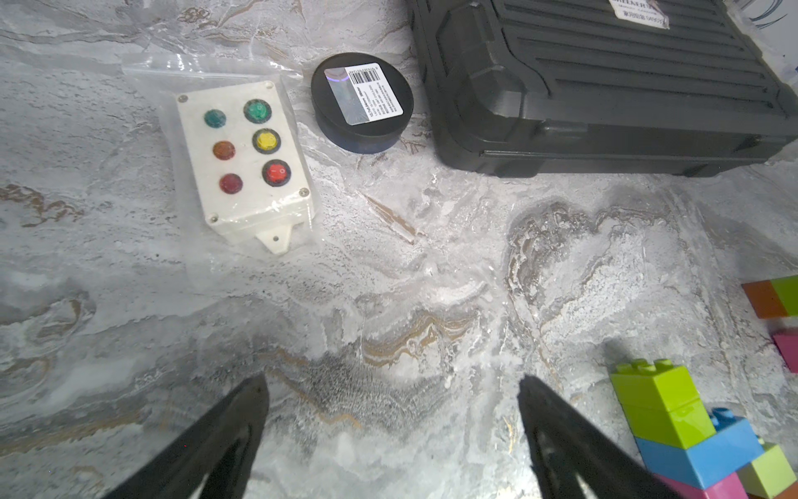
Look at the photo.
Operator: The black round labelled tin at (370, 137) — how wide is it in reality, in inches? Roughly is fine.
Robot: 3
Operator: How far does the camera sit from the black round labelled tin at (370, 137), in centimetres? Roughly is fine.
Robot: 21
